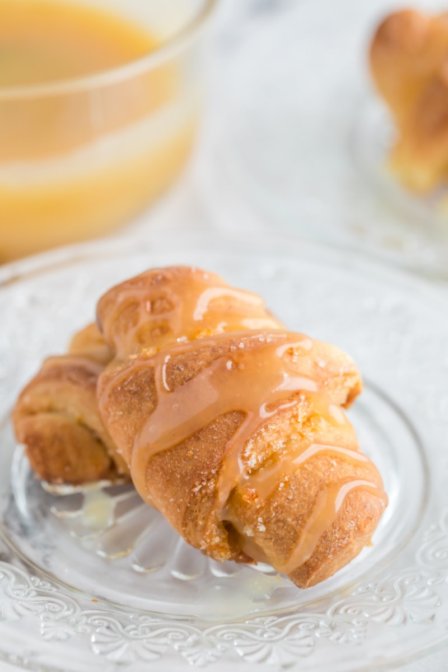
[request] So how far away from us is the crescent roll pastry near [212, 423] in this picture? Measure in mm.
[reply] Approximately 350 millimetres.
[request] How wide does the crescent roll pastry near [212, 423] measure? Measure in mm.
[reply] About 57 millimetres across.
